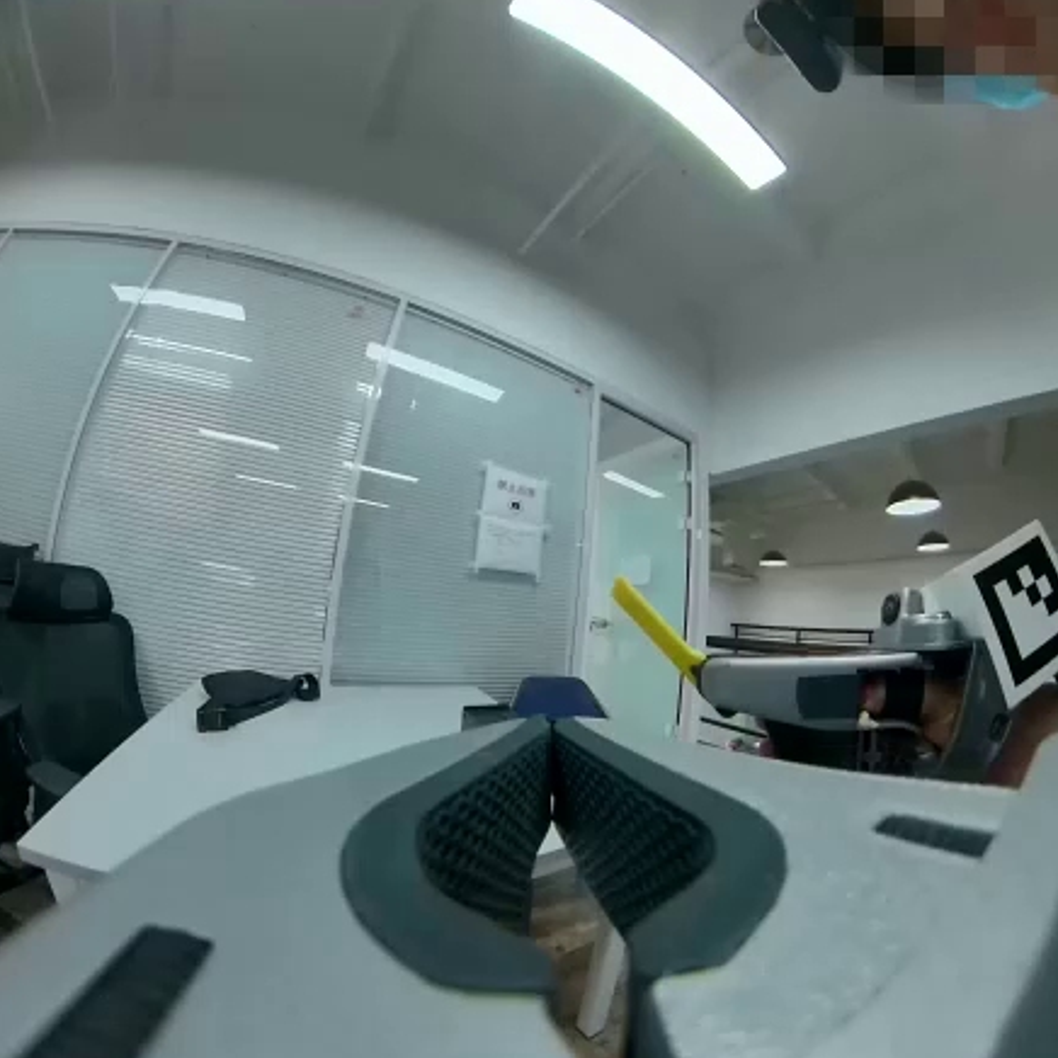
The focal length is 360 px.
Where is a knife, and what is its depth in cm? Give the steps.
Position in the image: (658, 627)
Endpoints: (615, 588), (697, 671)
Apparent size = sqrt((697 - 615)^2 + (671 - 588)^2) = 117 px
True size: about 6.4 cm
Depth = focal length * true size / apparent size = 360 * 6.4 / 117 = 19.7 cm
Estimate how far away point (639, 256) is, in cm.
222.9
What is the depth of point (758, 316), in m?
2.188
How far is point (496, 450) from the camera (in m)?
1.571
